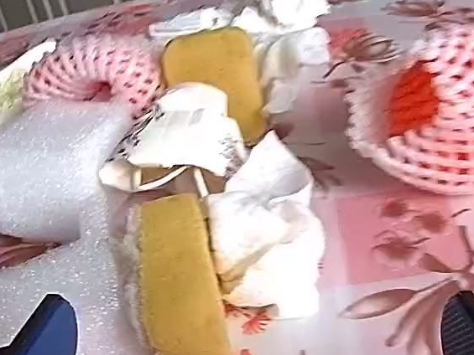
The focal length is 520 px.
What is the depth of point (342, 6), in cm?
46.3
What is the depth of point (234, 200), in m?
0.200
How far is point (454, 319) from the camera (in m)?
0.109
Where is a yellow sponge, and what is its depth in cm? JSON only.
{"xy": [184, 329], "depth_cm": 16.1}
